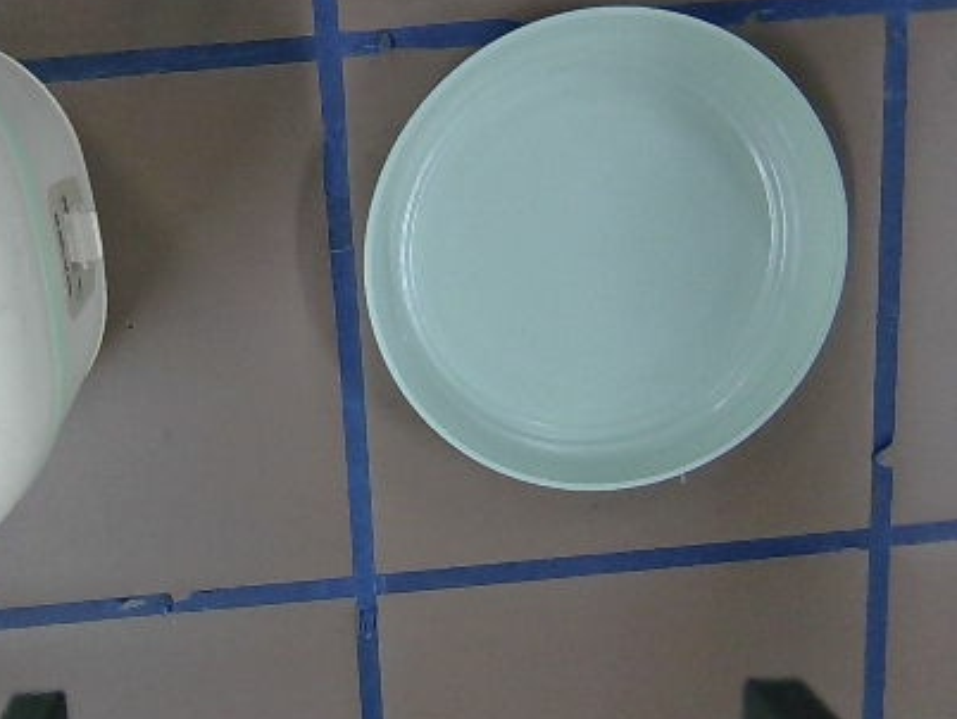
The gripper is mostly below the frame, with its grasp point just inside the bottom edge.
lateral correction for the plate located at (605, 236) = Right 4.3 inches.
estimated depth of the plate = 18.3 inches.
